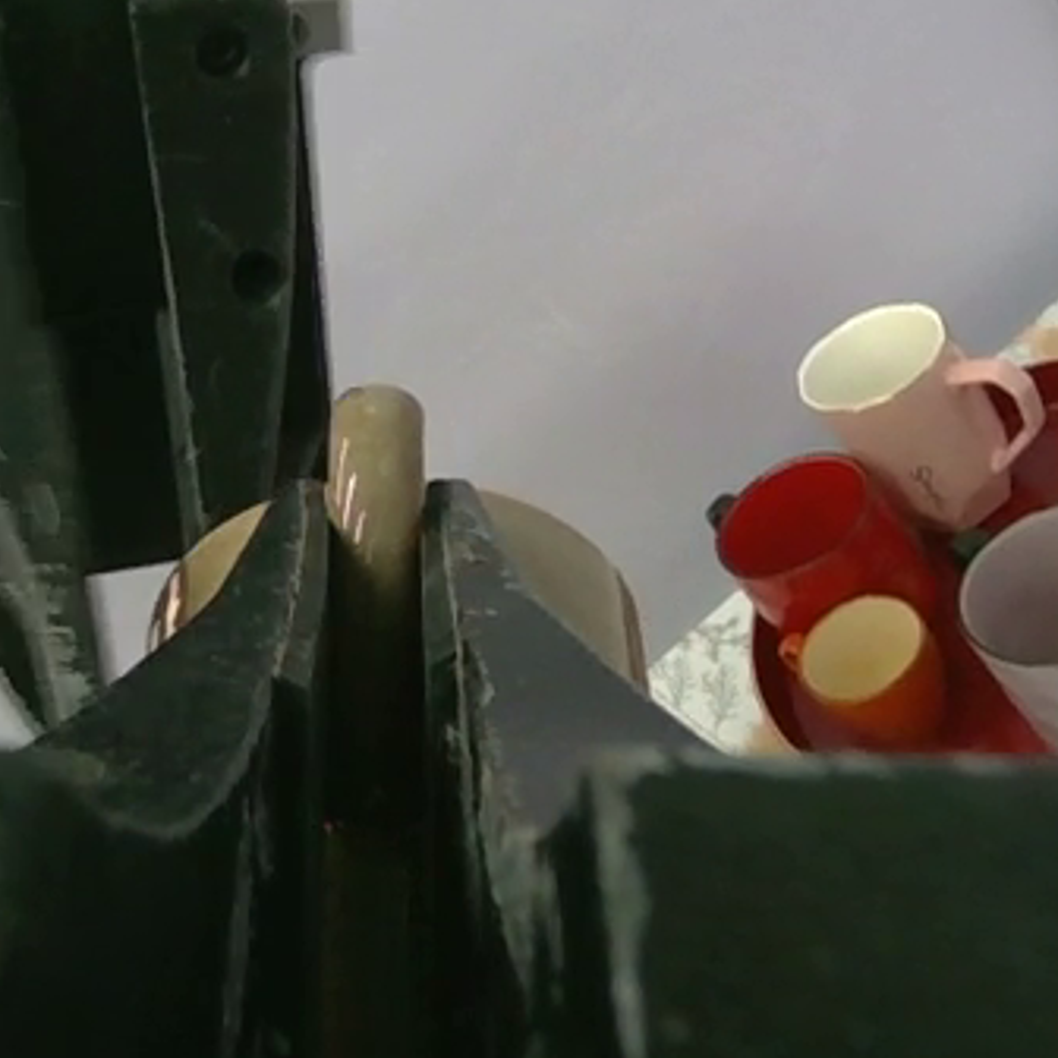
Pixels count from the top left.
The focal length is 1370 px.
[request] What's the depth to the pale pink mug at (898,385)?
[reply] approximately 0.709 meters
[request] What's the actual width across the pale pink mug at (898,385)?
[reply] approximately 0.076 meters
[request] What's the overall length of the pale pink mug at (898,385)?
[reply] approximately 0.119 meters
